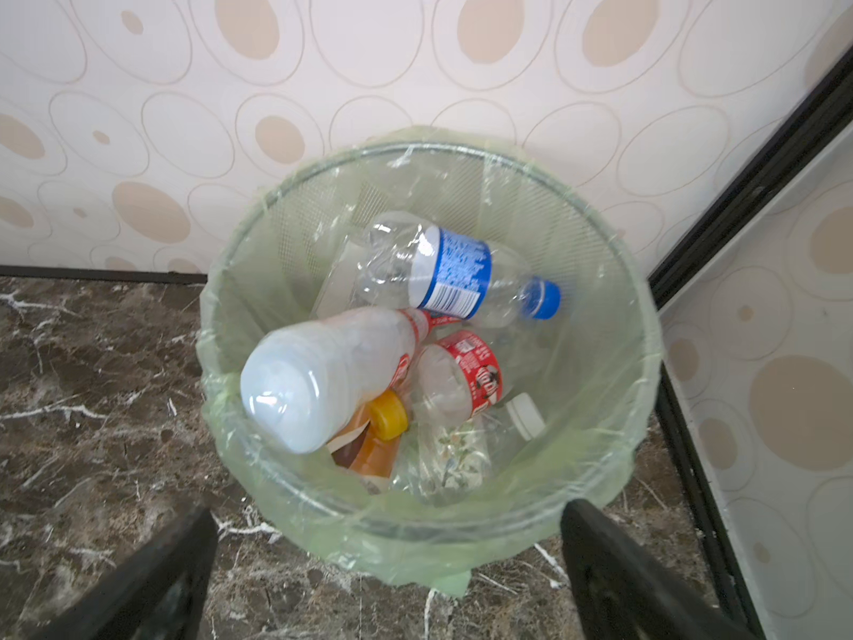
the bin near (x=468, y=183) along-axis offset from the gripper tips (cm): 24
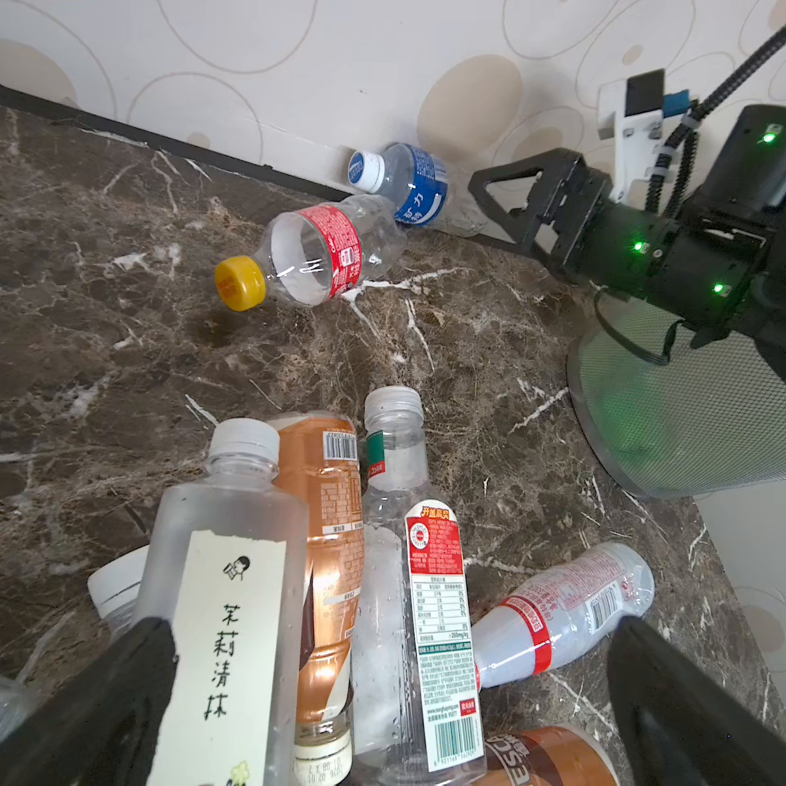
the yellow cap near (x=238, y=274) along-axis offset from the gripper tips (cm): 21
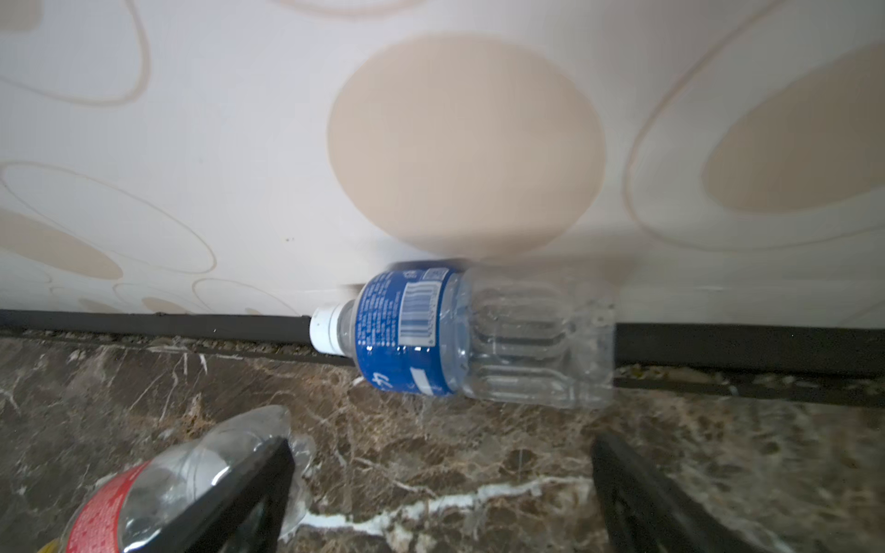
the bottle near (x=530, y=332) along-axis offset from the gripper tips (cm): 4
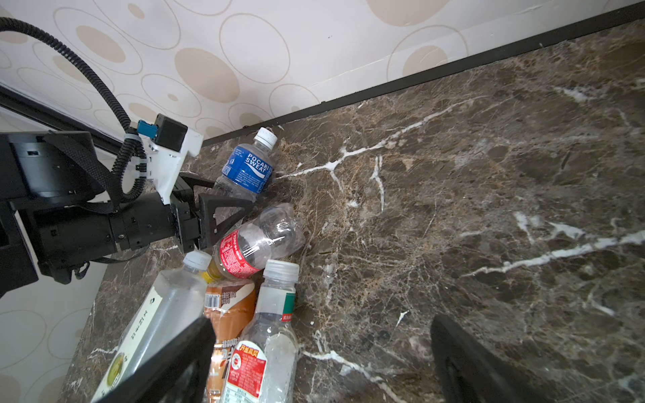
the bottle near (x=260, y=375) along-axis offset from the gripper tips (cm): 6
